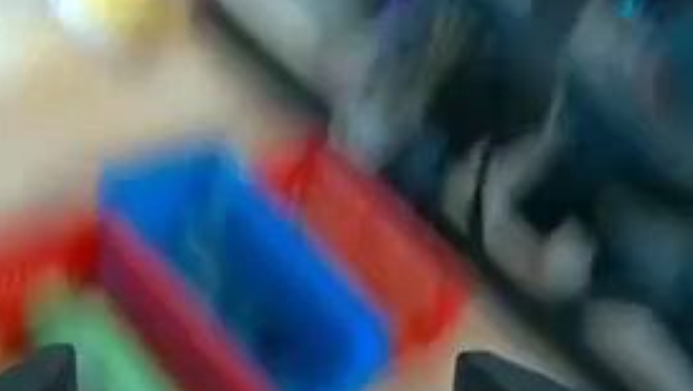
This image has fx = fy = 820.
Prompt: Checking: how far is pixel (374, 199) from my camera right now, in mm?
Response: ~592mm

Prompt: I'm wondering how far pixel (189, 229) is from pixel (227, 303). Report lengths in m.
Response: ~0.050m

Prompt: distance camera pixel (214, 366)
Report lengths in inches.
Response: ~14.4in

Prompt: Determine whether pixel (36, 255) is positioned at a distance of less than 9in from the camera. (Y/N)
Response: N

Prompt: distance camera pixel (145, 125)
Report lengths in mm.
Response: ~563mm

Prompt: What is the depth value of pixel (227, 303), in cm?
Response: ~47.2cm

